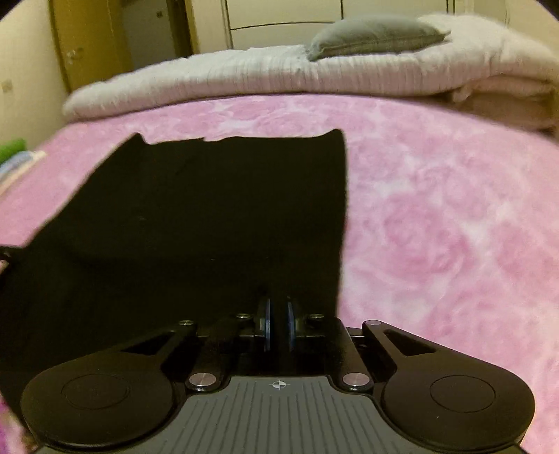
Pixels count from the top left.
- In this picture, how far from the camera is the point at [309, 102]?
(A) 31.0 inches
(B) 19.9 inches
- B
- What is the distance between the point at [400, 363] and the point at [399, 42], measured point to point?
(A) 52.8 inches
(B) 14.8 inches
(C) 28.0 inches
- C
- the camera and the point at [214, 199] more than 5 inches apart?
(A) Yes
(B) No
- A
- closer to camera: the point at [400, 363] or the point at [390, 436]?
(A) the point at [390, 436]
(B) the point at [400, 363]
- A
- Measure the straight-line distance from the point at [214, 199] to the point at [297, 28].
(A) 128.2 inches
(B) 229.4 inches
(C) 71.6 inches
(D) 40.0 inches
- C
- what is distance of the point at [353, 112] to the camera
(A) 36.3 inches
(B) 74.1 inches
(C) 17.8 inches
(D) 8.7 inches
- C
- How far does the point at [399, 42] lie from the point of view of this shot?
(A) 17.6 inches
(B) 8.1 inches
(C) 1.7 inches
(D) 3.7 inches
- A
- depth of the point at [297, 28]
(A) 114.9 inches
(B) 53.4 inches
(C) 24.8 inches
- B
